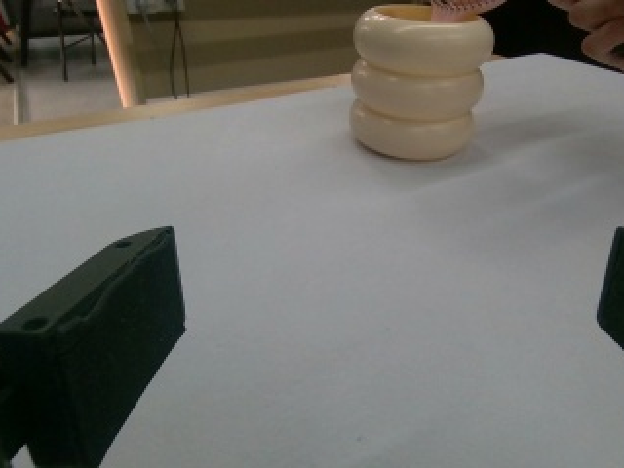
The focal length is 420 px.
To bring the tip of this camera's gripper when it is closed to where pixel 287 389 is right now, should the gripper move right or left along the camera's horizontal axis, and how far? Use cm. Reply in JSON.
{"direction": "left", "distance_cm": 2.8}

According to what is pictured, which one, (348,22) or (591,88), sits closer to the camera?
(591,88)

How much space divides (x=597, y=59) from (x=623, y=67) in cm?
1.9

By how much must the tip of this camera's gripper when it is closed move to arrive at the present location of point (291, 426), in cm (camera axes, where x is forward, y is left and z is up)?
(4.5, 2.6, -6.8)

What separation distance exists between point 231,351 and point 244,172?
162 mm

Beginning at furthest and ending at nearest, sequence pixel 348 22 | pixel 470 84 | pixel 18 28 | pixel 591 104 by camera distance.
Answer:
pixel 18 28 > pixel 348 22 > pixel 591 104 > pixel 470 84

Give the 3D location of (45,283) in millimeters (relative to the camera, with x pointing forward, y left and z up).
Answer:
(218, 130, -25)

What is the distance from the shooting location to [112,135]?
0.366 m

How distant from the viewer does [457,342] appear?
7.29 inches

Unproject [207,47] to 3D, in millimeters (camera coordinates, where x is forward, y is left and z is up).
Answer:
(1433, 343, 619)

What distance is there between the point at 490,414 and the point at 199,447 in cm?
10.8

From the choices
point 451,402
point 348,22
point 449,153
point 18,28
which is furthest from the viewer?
point 18,28

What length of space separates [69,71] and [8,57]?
0.662 metres

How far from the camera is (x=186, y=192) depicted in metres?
0.291

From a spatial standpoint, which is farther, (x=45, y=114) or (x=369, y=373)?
(x=45, y=114)

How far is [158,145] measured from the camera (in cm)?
35.1

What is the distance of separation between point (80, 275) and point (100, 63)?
137.74 inches

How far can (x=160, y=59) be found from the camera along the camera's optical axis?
143.1cm

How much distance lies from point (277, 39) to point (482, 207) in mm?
1367

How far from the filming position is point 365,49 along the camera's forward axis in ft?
0.980

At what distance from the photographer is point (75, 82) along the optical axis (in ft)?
8.895

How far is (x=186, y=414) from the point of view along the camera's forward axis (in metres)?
0.161

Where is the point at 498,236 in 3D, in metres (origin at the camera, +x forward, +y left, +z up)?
(0.249, -0.113, -0.002)

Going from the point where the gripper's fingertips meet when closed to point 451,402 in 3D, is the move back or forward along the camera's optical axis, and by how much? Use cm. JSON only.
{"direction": "forward", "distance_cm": 5.1}

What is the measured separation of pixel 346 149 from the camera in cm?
34.7

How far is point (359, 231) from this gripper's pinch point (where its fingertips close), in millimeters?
145

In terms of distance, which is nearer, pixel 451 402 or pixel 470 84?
pixel 451 402
